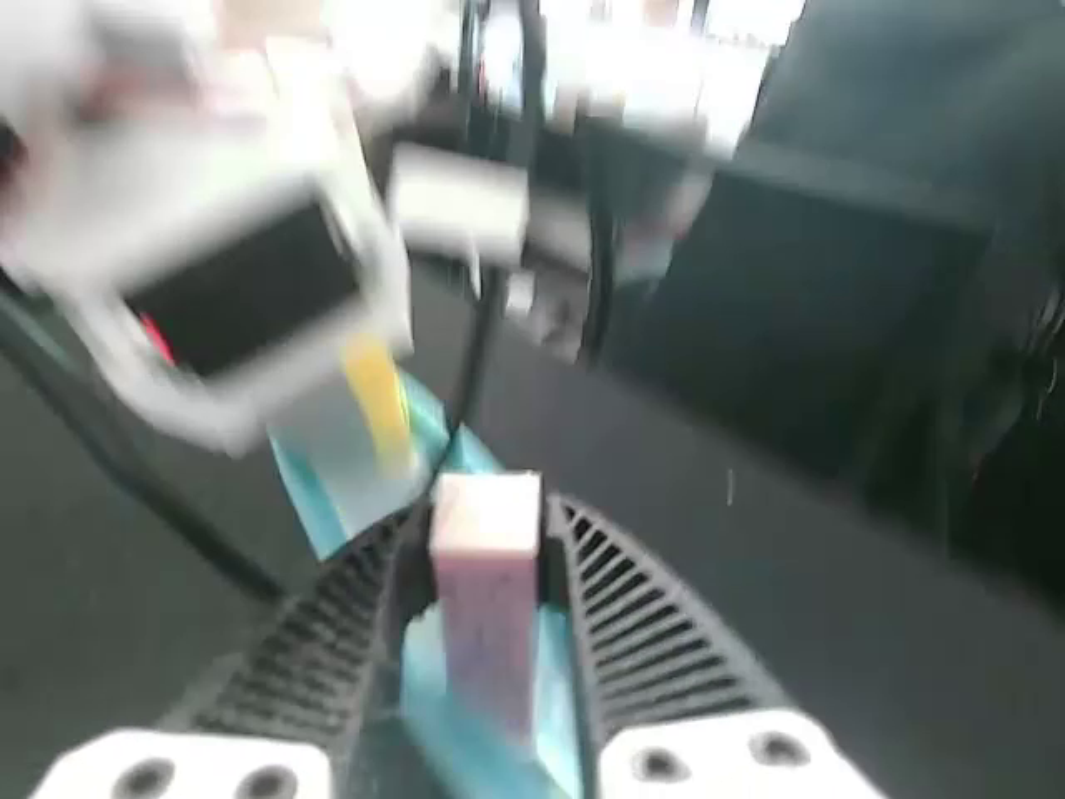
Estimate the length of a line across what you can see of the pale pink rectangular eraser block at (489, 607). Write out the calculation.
True size: about 1.6 cm
Edges: (442, 606), (537, 610)
Size in the image = sqrt((537 - 442)^2 + (610 - 606)^2) = 95 px
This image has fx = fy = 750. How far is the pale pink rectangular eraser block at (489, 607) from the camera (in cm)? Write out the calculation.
Distance from the camera = focal length * true size / size in the image = 750 * 1.6 / 95 = 12.6 cm
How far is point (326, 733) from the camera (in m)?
0.080
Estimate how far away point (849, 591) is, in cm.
41.8
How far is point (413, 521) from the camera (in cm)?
12.1
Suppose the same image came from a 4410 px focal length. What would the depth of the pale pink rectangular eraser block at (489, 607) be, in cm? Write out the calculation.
Distance from the camera = focal length * true size / size in the image = 4410 * 1.6 / 95 = 74.3 cm
